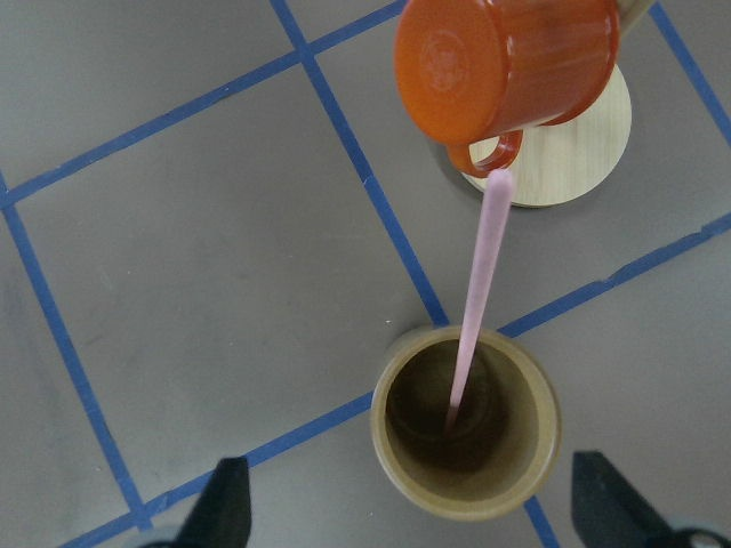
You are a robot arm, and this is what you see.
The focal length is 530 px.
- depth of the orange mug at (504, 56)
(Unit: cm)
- approx. 19.6 cm
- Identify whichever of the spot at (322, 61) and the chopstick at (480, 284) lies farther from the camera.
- the spot at (322, 61)
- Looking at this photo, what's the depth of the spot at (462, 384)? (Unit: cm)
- approx. 25.7 cm
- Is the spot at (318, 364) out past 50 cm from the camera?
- nope
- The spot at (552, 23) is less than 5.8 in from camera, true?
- nope
